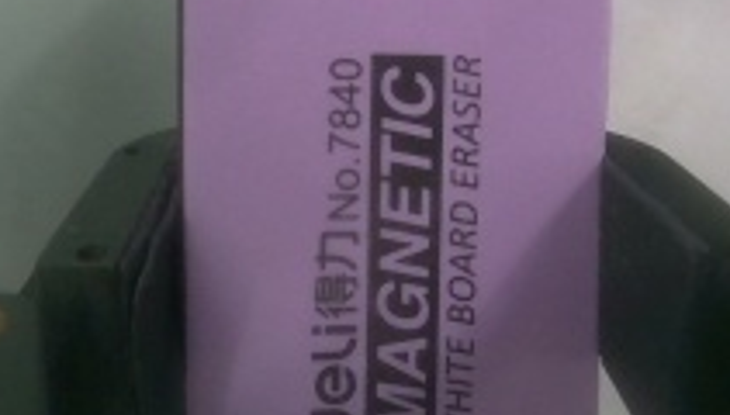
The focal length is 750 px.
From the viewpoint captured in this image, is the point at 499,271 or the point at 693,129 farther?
the point at 693,129

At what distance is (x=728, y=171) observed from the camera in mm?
251

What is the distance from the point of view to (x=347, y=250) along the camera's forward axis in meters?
0.077

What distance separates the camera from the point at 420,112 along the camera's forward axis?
0.078 metres

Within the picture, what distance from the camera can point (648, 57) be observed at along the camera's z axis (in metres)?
0.273

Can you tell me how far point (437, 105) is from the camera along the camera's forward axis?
0.078 metres

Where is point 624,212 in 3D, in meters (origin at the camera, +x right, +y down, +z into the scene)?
(0.026, 0.000, 0.079)

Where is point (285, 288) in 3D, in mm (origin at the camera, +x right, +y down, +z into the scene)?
(-8, 8, 77)

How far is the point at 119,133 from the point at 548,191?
0.083m

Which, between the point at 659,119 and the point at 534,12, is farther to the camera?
the point at 659,119

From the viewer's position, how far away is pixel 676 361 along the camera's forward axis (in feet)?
0.241

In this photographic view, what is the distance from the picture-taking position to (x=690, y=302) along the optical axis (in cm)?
7.1

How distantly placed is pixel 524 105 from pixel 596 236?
0.053 ft

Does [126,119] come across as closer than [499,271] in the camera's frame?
No

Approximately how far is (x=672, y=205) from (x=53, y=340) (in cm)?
5.9

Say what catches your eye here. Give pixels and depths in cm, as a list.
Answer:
- magnetic whiteboard eraser [396, 191]: 7.8 cm

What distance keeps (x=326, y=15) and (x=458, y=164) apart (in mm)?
20

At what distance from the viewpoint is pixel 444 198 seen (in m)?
0.079
